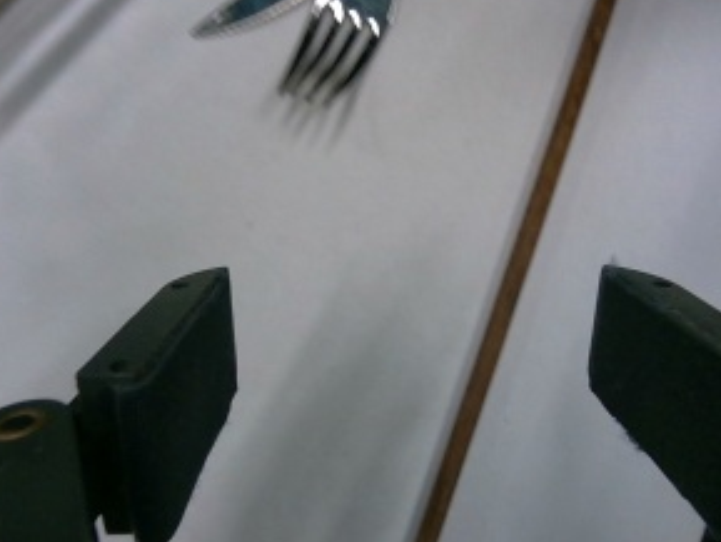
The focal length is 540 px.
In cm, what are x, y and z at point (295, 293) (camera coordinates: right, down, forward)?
(-1.7, 0.6, 14.7)

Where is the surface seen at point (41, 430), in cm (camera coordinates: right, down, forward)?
(-3.6, 1.8, 6.2)

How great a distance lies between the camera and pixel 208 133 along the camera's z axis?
159mm

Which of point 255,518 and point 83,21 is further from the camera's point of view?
point 83,21

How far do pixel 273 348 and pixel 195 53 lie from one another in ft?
0.310

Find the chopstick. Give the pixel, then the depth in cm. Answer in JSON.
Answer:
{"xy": [522, 251], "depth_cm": 15.5}

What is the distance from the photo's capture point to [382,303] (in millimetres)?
148

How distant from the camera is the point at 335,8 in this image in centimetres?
17.4

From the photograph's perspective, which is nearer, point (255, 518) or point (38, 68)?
point (255, 518)

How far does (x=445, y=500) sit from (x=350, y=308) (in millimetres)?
54

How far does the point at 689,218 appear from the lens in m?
0.162

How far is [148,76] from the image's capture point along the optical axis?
6.42 inches

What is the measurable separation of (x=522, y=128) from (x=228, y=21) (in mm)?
98

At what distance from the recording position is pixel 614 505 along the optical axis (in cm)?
13.7

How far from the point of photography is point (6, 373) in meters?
0.137

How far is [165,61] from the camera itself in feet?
0.541
